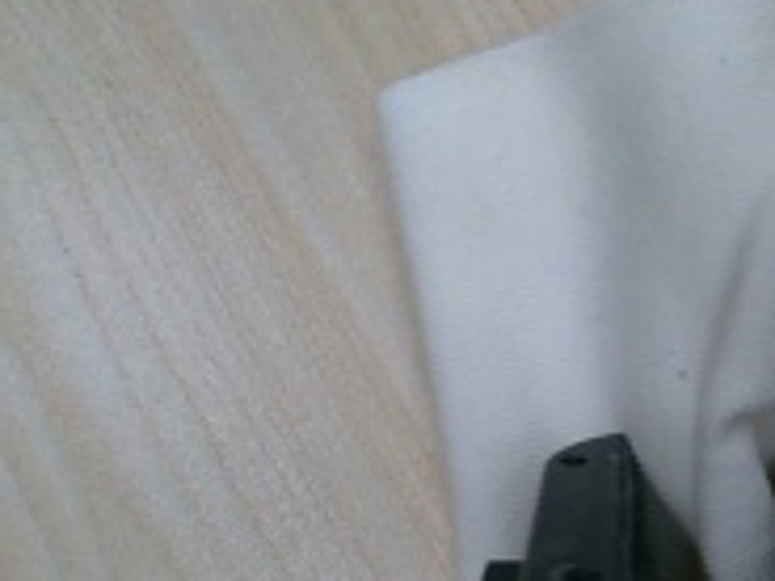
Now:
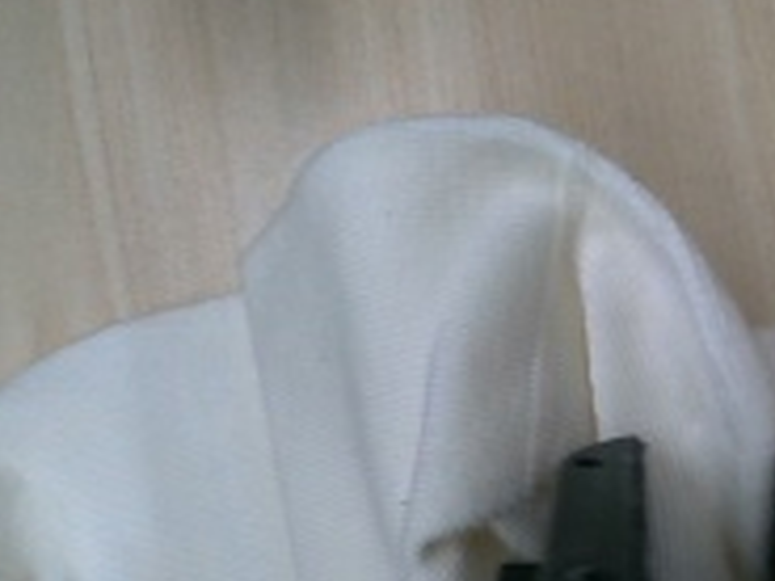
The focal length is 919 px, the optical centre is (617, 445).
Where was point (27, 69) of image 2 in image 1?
out of view
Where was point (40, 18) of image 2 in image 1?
out of view
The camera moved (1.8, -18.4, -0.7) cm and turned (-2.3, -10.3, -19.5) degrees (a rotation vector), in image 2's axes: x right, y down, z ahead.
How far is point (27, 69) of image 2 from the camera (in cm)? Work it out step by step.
Match in image 1: out of view, so can't triangulate
Estimated depth ≈ 15.5 cm
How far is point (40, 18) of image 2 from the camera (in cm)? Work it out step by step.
Match in image 1: out of view, so can't triangulate
Estimated depth ≈ 15.5 cm
